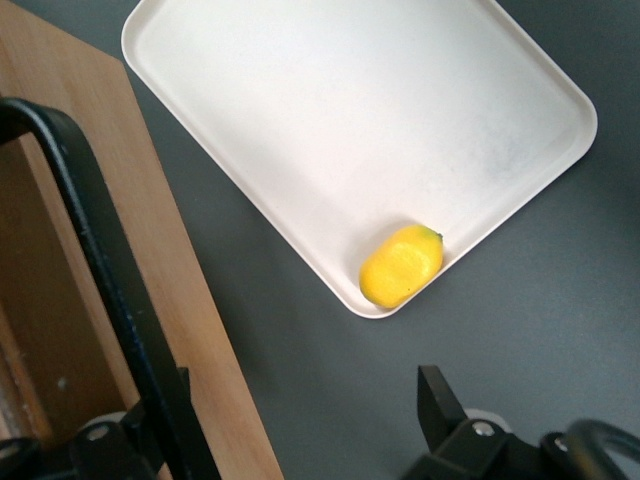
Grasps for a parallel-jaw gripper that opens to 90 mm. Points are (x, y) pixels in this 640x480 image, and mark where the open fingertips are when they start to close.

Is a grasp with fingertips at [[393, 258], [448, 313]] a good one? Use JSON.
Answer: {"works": false, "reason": "finger_hits_object"}

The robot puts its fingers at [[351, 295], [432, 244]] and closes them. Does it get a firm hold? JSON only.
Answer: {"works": false, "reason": "finger_hits_object"}

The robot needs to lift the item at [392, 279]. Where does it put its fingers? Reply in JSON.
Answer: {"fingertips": [[373, 234], [427, 290]]}

